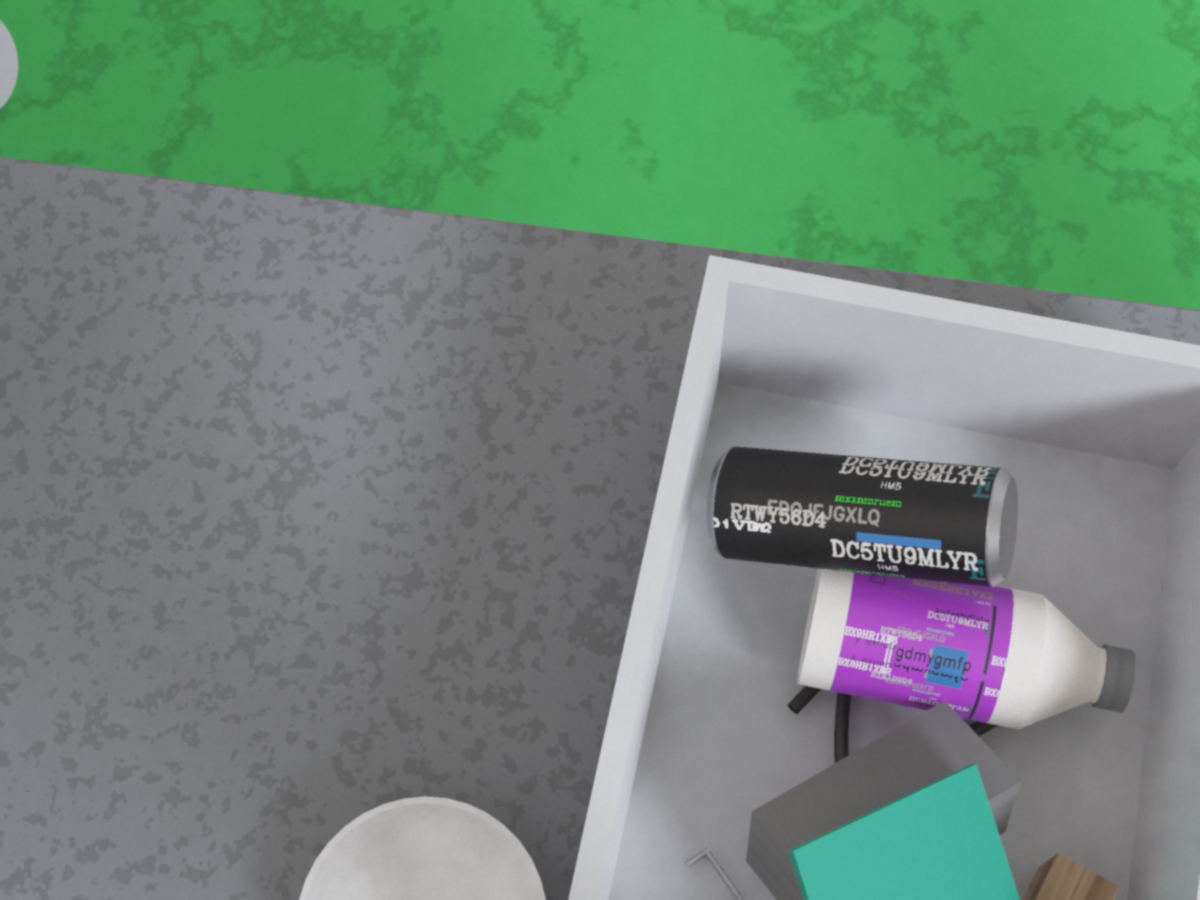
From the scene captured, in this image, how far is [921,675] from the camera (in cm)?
82.1

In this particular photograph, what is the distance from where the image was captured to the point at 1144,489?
36.01 inches

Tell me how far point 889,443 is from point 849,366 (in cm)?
5.9

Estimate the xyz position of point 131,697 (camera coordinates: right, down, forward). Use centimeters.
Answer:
(-23.2, 12.2, 88.7)

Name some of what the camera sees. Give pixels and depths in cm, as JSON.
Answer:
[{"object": "bottle", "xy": [956, 649], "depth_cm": 81.7}]

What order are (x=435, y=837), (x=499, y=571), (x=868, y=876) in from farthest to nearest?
(x=499, y=571)
(x=435, y=837)
(x=868, y=876)

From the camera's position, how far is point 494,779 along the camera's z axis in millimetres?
869

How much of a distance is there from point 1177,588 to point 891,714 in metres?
0.149

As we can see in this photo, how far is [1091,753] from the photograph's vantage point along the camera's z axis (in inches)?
34.08

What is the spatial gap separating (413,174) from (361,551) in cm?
104.6

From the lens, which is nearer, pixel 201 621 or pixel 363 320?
pixel 201 621

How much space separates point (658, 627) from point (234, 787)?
22.8cm

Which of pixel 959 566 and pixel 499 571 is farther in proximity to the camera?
pixel 499 571

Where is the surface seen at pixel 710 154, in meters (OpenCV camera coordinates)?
(0.117, -0.313, 1.901)

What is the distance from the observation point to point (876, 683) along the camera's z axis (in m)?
0.828

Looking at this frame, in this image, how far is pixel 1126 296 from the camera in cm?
183.1

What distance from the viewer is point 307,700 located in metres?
0.885

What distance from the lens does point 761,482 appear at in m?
0.814
